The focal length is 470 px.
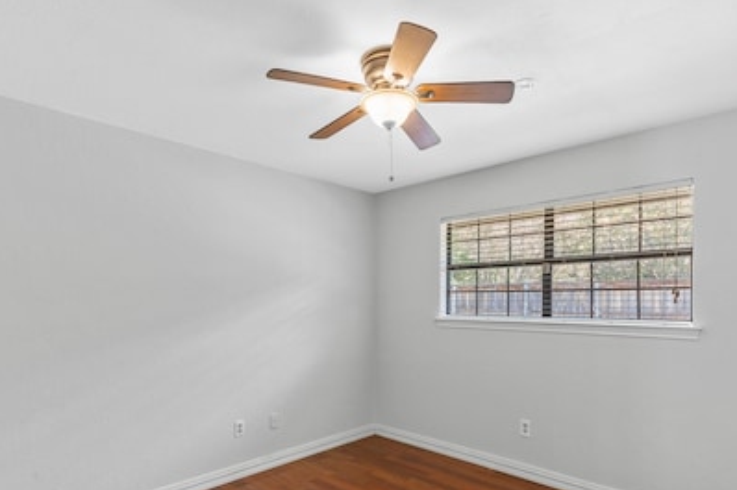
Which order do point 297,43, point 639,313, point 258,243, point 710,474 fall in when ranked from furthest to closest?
point 258,243, point 639,313, point 710,474, point 297,43

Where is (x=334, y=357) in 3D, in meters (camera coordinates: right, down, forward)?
(-0.30, 1.02, 4.08)

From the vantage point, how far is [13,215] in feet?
8.32

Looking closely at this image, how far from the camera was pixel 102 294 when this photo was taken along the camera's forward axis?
2.79 m

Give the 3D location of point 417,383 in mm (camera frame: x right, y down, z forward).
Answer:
(439, 1253, 4041)

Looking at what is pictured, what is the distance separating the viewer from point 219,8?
1.81 m

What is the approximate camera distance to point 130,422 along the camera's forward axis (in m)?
2.79

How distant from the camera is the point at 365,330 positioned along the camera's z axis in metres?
4.39

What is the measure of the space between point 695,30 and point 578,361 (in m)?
2.01

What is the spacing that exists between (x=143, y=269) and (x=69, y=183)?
613 mm

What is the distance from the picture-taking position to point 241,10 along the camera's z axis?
1.82m

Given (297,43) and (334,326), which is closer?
(297,43)

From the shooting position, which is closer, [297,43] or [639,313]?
[297,43]

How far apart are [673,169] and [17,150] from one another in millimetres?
3659

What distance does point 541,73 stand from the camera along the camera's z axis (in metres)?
2.26

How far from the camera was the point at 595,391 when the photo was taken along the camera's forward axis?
298cm

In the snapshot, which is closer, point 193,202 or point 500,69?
point 500,69

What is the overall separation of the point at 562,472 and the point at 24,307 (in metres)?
3.45

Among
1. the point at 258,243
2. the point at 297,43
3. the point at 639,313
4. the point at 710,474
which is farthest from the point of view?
the point at 258,243

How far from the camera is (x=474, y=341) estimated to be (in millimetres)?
3676

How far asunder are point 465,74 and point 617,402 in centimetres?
220

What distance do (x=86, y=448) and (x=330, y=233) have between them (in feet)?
7.80

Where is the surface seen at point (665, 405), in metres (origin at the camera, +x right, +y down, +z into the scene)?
(1.78, 0.97, 2.68)
